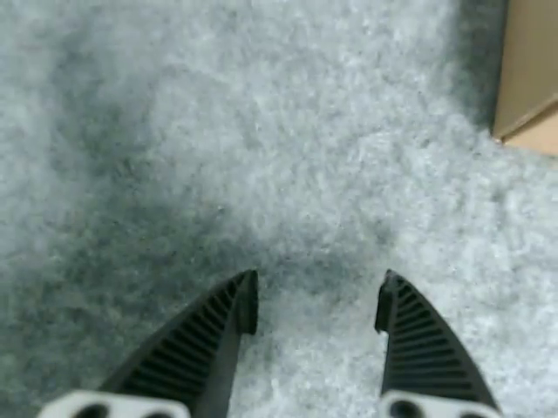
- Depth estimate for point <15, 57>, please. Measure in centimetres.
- 14.6 cm
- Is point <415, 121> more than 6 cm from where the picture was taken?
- Yes
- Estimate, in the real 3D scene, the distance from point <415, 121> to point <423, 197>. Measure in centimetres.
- 2.9 cm
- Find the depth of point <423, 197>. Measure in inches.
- 5.7 in
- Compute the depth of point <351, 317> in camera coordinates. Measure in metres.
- 0.136 m
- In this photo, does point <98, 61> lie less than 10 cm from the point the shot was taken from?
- No
